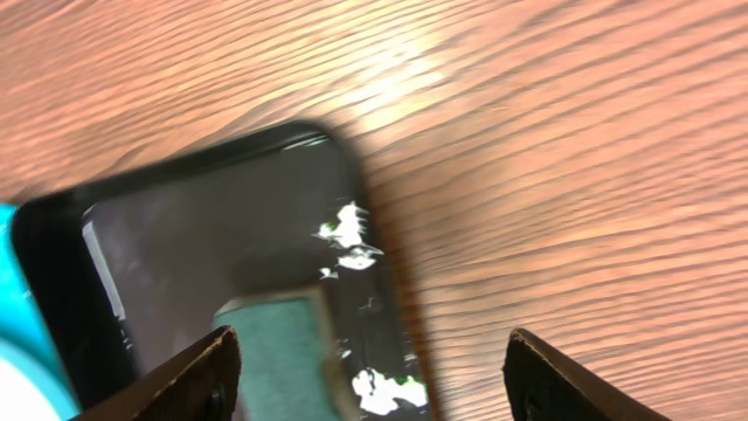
Is the black tray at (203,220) within a radius of 70 mm around the gripper fingertips?
(a) No
(b) Yes
=> (a)
